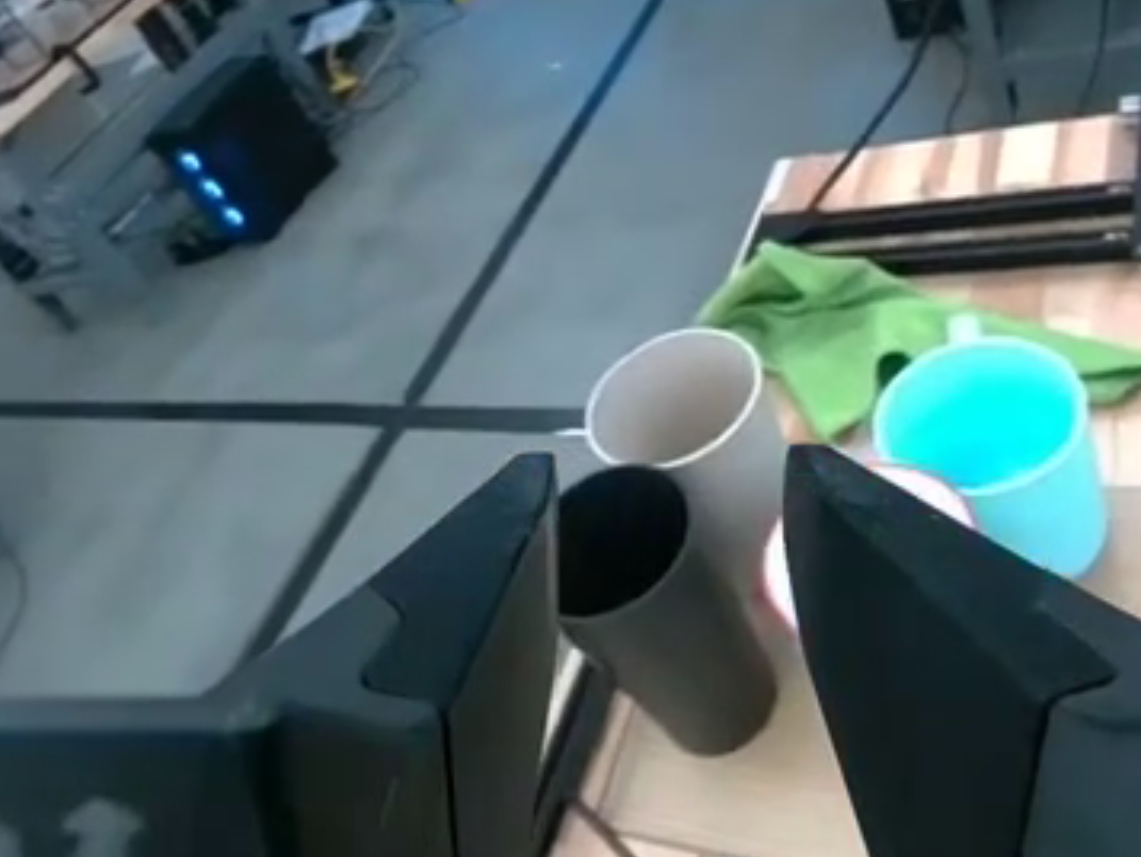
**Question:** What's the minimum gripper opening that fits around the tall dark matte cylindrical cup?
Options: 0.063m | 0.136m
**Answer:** 0.063m

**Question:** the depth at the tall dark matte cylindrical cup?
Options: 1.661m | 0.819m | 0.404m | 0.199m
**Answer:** 0.404m

